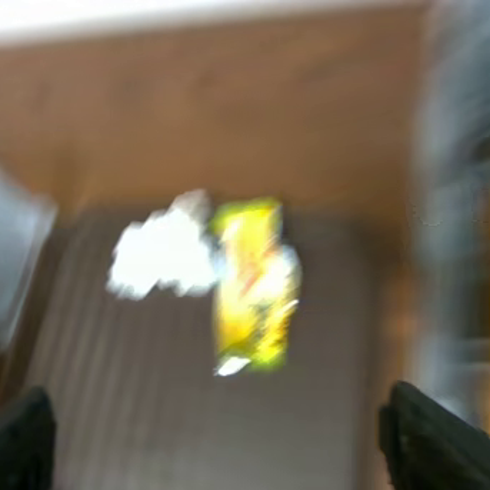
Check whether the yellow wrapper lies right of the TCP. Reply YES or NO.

YES

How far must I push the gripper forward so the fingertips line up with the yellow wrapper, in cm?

approximately 25.0 centimetres

